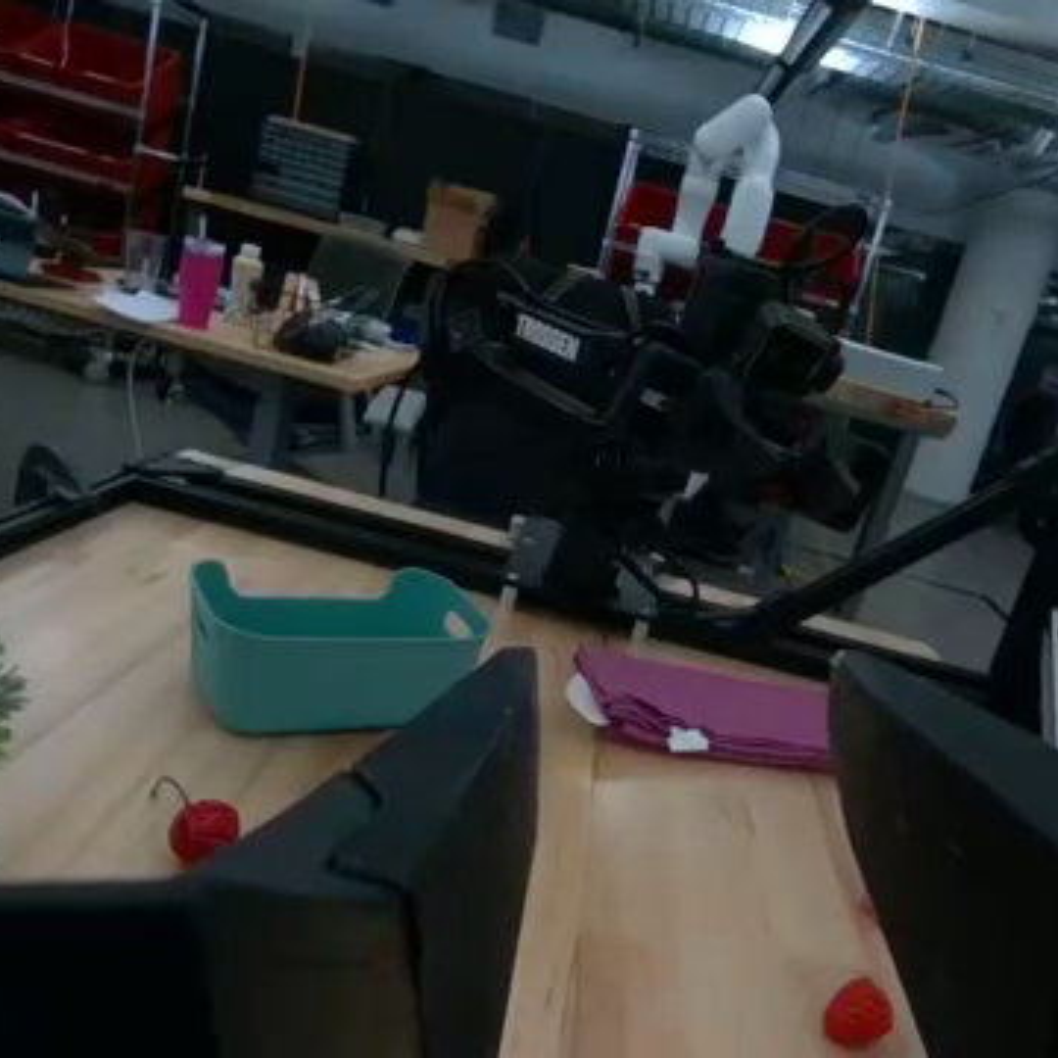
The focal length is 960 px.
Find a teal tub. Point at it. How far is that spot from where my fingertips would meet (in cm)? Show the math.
Where the fingertips would meet: at (685, 704), depth ≈ 11.0 cm
Teal tub: at (307, 662), depth ≈ 45.4 cm
Ahead = object depth - fingertip depth = 45.4 - 11.0 = 34.4 cm
Right of the fingertips ≈ -14.8 cm
Down from the fingertips ≈ 4.1 cm
Total distance = √(ahead² + right² + down²) = √(34.4² + (-14.8)² + 4.1²) = 37.7 cm
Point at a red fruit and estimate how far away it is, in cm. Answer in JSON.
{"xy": [862, 1003], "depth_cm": 37.8}
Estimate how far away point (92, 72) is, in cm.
351.5
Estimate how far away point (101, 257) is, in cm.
221.5
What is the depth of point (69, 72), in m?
3.48
